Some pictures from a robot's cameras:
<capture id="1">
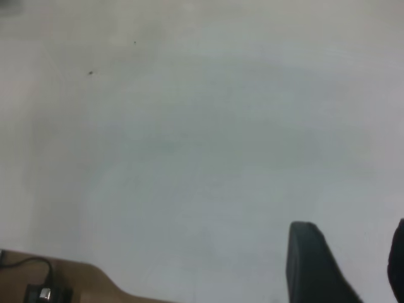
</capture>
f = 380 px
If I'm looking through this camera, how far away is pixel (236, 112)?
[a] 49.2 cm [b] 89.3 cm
[a]
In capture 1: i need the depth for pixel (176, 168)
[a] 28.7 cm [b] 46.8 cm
[b]
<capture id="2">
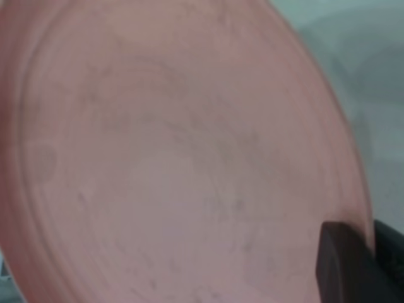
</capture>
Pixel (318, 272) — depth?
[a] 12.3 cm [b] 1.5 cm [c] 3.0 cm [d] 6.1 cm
[a]
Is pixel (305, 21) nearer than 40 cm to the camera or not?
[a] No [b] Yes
[b]
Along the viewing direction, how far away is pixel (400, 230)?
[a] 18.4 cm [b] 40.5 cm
[a]
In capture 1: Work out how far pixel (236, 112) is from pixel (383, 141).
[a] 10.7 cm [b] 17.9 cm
[b]
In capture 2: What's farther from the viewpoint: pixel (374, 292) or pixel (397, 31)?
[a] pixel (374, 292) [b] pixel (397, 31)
[b]
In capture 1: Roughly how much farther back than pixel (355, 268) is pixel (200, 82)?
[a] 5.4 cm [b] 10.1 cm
[b]
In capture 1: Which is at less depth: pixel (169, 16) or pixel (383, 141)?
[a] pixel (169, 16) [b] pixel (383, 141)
[b]
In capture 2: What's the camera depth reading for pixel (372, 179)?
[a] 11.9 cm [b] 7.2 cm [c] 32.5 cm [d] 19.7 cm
[d]
